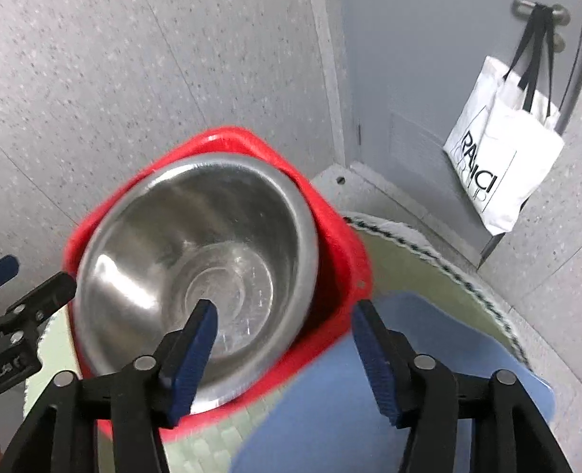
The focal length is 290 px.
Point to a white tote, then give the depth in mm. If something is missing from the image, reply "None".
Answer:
(x=503, y=154), 554 mm
